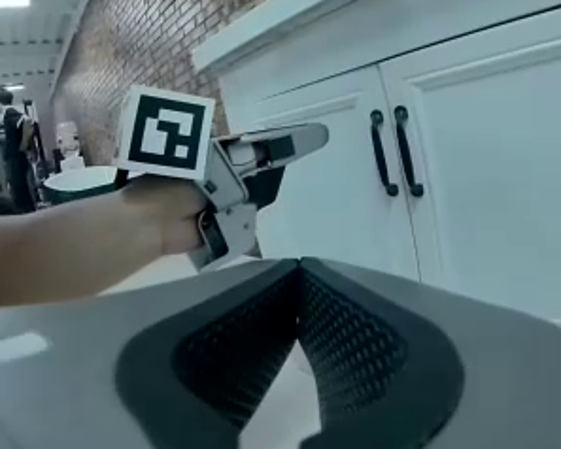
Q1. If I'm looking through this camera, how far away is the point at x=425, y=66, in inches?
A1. 11.0 inches

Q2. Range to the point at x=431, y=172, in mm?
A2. 339 millimeters

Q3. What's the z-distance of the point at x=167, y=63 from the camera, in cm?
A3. 138.5 centimeters

